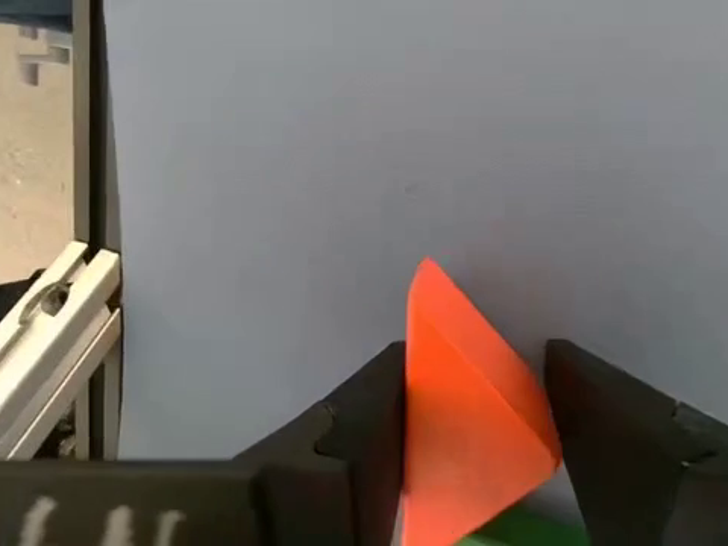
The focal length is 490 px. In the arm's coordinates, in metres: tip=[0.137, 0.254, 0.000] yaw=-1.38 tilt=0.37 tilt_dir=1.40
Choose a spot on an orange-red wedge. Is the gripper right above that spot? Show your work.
Orange-red wedge: pixel (461, 410)
Spot straight below the gripper: (479, 360)
Offset right in the picture ≈ 0.003 m
Offset up in the picture ≈ 0.000 m
Picture right, in the arm's axes = (cos(yaw), sin(yaw)) = (cos(-1.38), sin(-1.38)) = (0.190, -0.982)
Picture up, in the arm's axes = (-sin(yaw), cos(yaw)) = (0.982, 0.190)
Move = offset right * picture right + offset up * picture up = 0.003 * (0.190, -0.982) + 0.000 * (0.982, 0.190) = (0.001, -0.003) m
Target = tip + move = (0.137, 0.254) + (0.001, -0.003) = (0.138, 0.251) m
Distance to move = sqrt(0.001^2 + (-0.003)^2) = 0.003 m
Lined up (within 0.02 m)? 0.003 < 0.02, so yes
